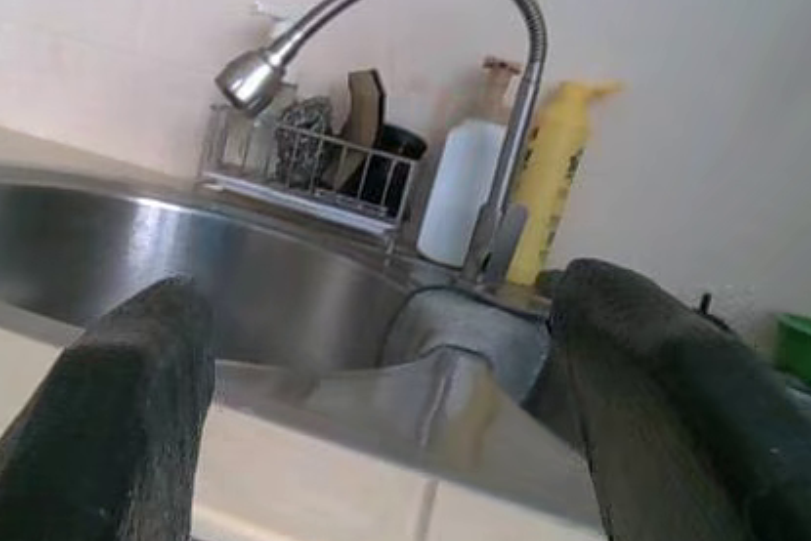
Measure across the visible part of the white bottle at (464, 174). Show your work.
True size: about 18.7 cm
Edges: (439, 260), (498, 60)
Size in pixels = sqrt((498 - 439)^2 + (260 - 60)^2) = 209 px
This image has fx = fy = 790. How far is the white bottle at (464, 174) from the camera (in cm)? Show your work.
Distance = focal length * true size / size in pixels = 790 * 18.7 / 209 = 70.7 cm
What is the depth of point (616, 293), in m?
0.091
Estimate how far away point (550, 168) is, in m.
0.703
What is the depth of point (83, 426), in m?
0.063
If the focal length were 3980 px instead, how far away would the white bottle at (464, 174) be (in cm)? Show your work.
Distance = focal length * true size / size in pixels = 3980 * 18.7 / 209 = 356.1 cm
